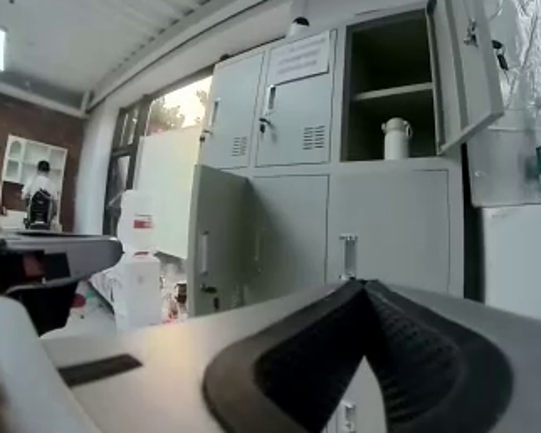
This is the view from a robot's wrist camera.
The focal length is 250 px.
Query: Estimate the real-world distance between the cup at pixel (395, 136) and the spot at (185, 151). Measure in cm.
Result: 232.0
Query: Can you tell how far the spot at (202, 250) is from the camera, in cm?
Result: 61.6
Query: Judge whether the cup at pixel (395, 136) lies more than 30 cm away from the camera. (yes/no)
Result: yes
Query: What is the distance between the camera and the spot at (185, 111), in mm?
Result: 2607
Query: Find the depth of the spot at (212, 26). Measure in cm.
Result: 181.1
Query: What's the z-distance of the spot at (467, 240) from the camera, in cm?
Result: 43.7
